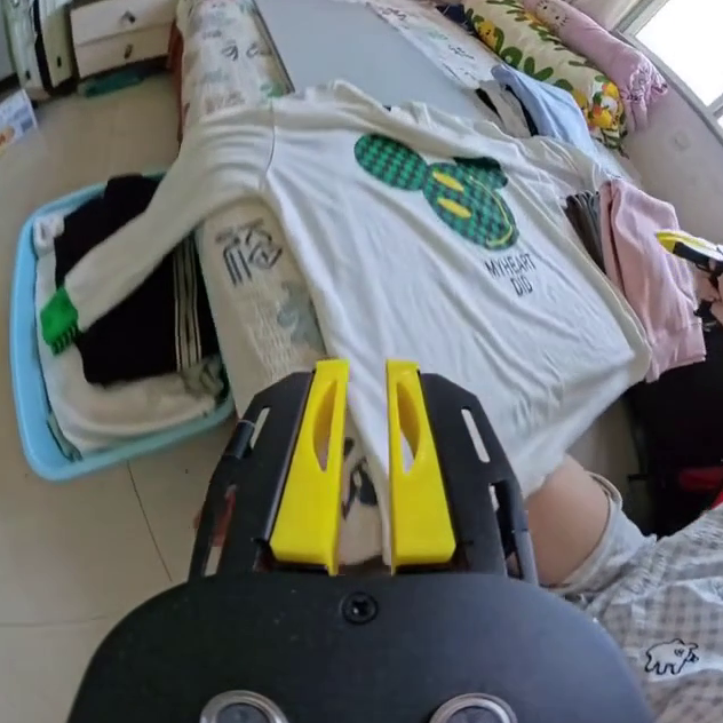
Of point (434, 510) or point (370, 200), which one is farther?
point (370, 200)

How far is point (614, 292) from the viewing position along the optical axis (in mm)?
452

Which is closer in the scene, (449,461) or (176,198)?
(449,461)

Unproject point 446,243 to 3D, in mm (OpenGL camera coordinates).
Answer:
(100, 140, -356)

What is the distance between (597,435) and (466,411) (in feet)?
4.306

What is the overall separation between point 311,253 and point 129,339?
1.065 feet

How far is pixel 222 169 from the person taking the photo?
323mm

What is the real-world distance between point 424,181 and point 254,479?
42.8 cm

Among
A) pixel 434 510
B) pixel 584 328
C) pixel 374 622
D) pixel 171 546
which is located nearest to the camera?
pixel 374 622

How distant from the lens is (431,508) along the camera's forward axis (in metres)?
0.069

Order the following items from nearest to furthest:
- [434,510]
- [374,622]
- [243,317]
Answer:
[374,622] < [434,510] < [243,317]

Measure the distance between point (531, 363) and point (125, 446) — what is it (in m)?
0.529

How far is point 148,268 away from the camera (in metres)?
0.351

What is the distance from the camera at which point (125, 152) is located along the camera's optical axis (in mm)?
750

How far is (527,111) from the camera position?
55.3cm

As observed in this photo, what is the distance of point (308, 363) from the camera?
0.277 metres

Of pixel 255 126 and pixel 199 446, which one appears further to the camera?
pixel 199 446

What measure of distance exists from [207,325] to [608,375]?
2.058ft

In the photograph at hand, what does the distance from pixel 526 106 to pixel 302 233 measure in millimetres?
685

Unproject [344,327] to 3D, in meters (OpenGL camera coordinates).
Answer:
(-0.015, 0.030, -0.285)

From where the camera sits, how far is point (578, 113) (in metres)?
0.590

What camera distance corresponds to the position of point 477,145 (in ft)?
1.554

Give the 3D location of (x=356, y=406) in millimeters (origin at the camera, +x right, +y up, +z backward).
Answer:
(-4, -38, -269)
